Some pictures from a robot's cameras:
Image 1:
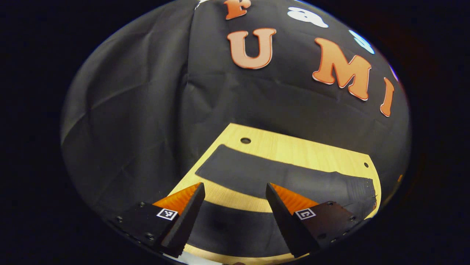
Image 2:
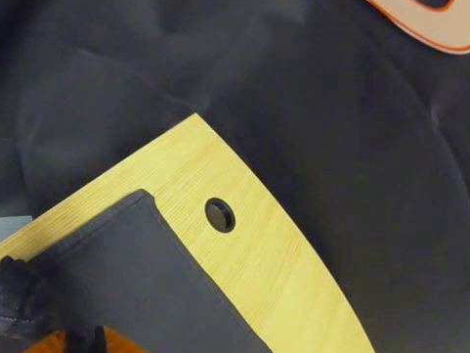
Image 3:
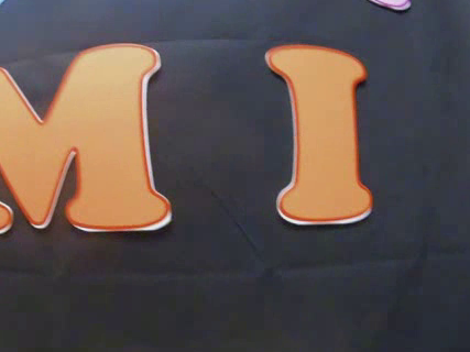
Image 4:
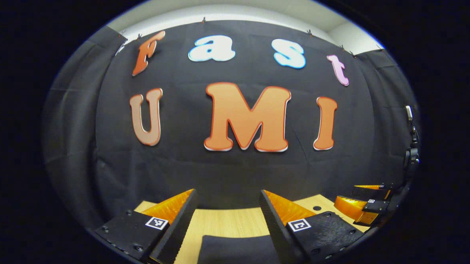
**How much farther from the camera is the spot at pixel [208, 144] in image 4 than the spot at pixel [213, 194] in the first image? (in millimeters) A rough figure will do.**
153

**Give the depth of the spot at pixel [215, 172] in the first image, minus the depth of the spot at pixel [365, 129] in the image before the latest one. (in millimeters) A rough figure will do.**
-138

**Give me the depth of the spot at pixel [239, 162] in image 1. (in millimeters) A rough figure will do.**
451

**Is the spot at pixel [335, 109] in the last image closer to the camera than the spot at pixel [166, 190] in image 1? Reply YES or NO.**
YES

